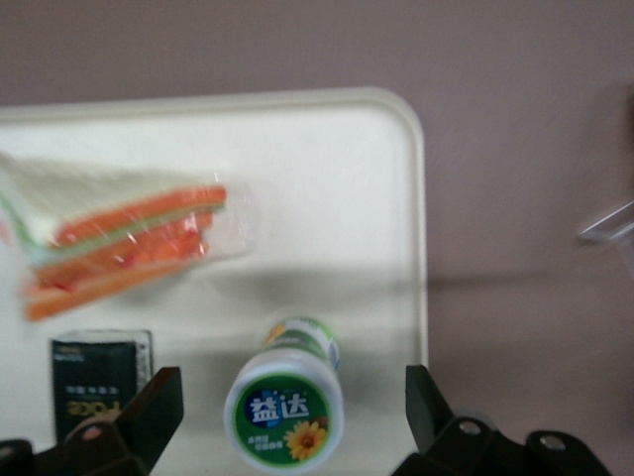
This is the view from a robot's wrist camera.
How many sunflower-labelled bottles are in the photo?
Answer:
There is one bottle with a sunflower on its label.
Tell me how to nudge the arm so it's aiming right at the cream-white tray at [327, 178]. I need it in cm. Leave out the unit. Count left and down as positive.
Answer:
-1.3, -7.9
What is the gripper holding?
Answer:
The gripper does not appear to be holding anything.
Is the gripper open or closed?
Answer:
The gripper is open, with its two black fingers spread apart.
